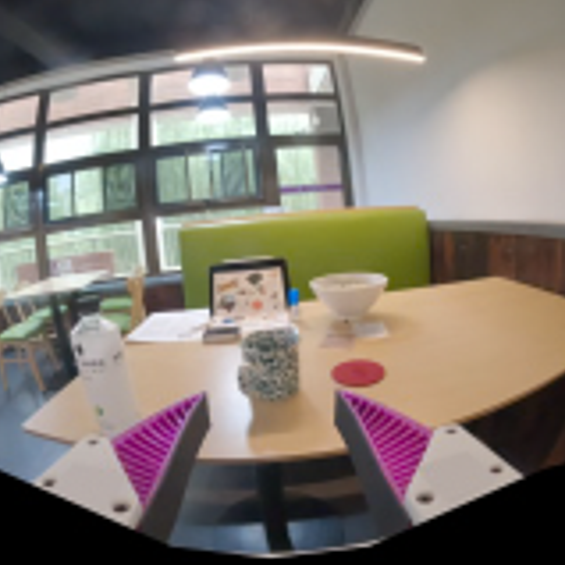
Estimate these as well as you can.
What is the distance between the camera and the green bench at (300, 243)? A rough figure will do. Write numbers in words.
One thousand five hundred thirty-three millimetres.
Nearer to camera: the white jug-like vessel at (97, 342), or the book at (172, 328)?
The white jug-like vessel.
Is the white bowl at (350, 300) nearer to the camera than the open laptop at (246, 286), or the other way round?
The white bowl.
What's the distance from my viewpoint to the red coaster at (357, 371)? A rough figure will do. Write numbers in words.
Five hundred six millimetres.
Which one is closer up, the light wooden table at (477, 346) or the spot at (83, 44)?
The light wooden table at (477, 346).
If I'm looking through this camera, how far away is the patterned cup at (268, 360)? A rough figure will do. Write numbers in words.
Four hundred twenty-eight millimetres.
